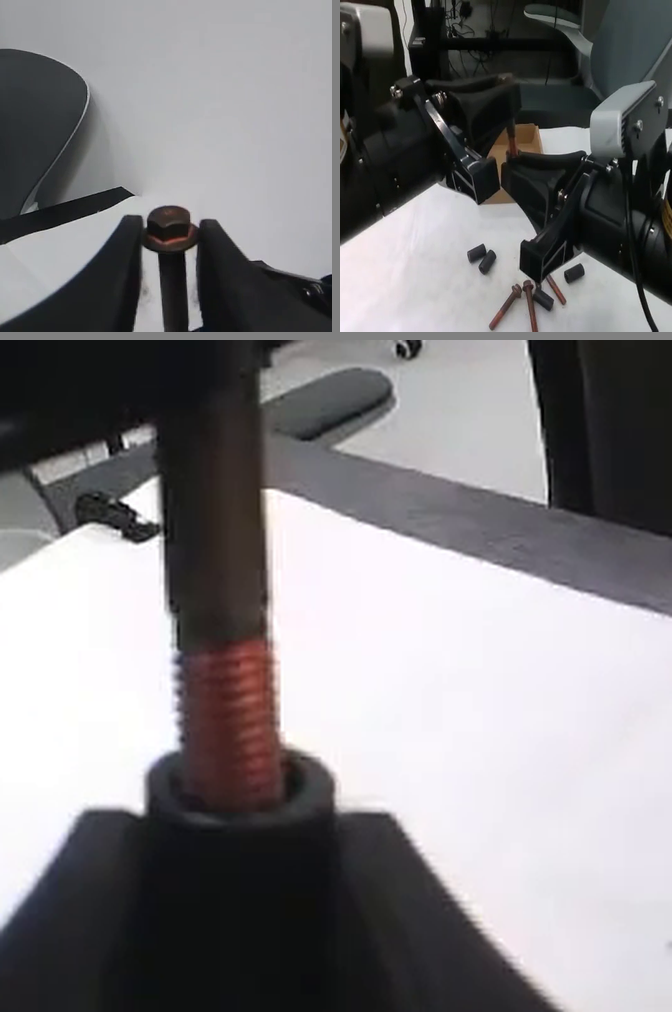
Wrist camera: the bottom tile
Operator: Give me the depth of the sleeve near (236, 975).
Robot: The sleeve near (236, 975) sits about 0.108 meters away.
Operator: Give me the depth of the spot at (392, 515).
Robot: The spot at (392, 515) sits about 0.762 meters away.
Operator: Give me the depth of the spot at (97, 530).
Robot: The spot at (97, 530) sits about 0.807 meters away.
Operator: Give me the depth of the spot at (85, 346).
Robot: The spot at (85, 346) sits about 0.089 meters away.
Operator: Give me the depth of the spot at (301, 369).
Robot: The spot at (301, 369) sits about 2.906 meters away.
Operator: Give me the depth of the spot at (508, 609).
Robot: The spot at (508, 609) sits about 0.660 meters away.
